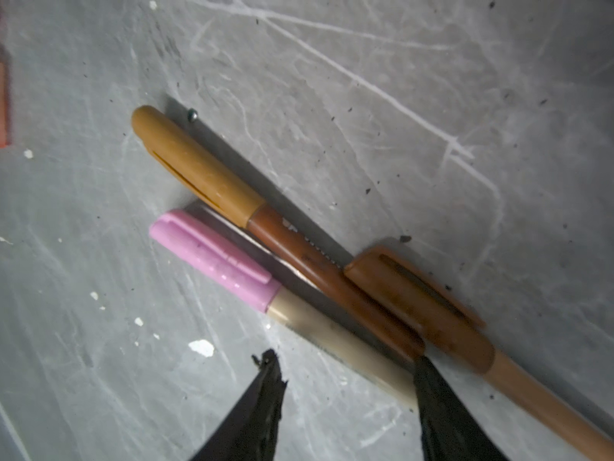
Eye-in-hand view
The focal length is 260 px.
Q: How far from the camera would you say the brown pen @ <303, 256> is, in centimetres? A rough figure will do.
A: 10 cm
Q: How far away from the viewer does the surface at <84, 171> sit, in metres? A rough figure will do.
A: 0.14 m
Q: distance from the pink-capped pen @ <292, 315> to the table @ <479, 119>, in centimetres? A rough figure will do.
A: 9 cm
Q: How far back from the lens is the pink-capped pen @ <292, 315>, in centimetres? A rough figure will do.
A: 11 cm
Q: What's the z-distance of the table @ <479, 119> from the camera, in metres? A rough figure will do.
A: 0.08 m
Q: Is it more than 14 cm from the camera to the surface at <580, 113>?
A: nope
